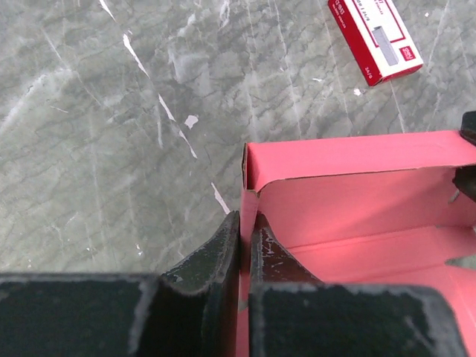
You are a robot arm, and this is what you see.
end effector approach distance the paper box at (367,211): 14 mm
